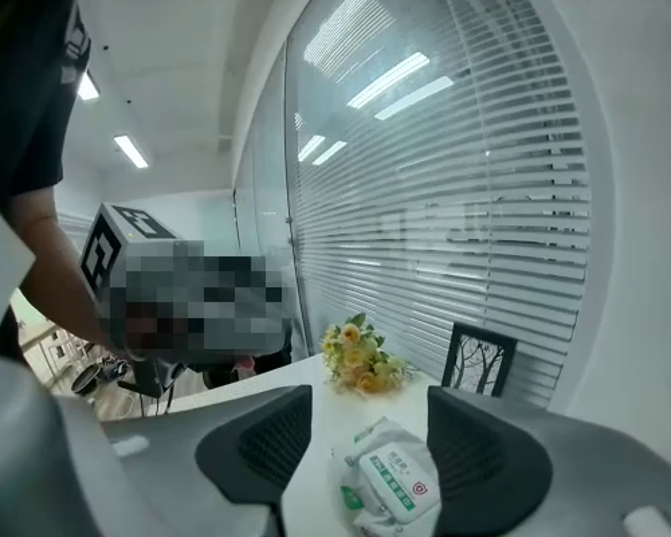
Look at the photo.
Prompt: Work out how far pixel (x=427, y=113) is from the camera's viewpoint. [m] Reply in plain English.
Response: Relative to the camera, pixel (x=427, y=113) sits at a depth of 0.362 m.

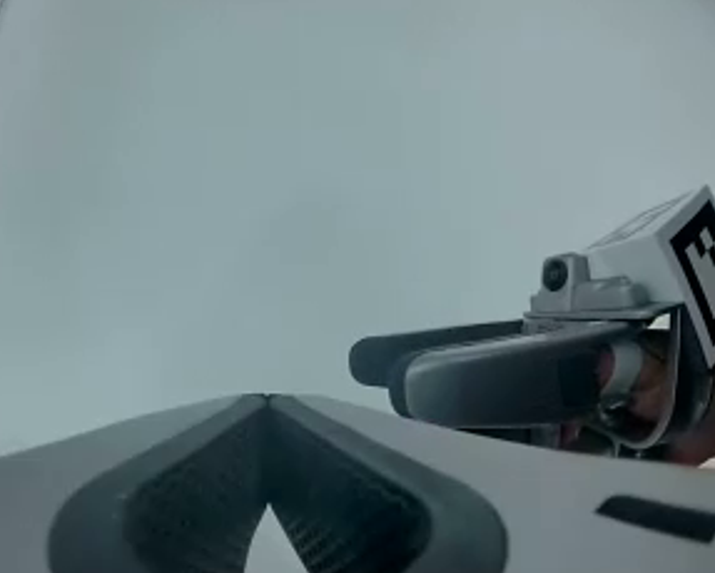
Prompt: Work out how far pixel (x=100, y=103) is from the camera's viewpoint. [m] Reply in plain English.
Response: Relative to the camera, pixel (x=100, y=103) sits at a depth of 0.879 m.

